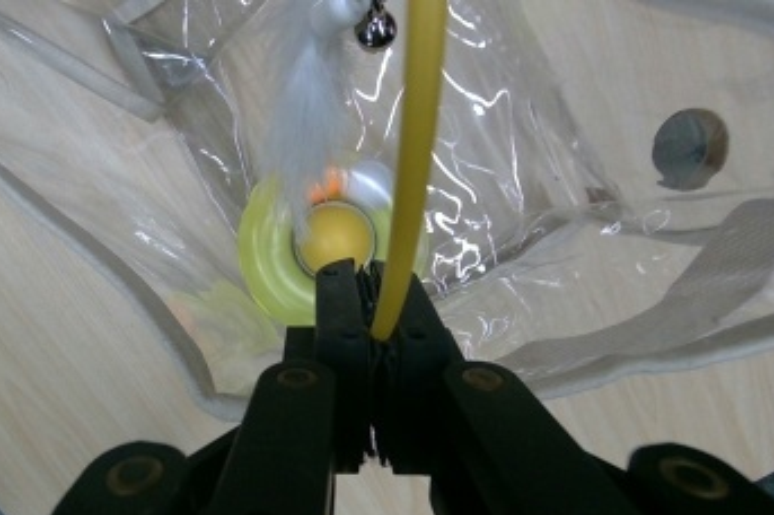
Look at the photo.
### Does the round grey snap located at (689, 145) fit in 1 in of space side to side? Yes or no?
No

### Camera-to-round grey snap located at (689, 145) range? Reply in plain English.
Looking through the camera, the round grey snap located at (689, 145) is about 12.0 in away.

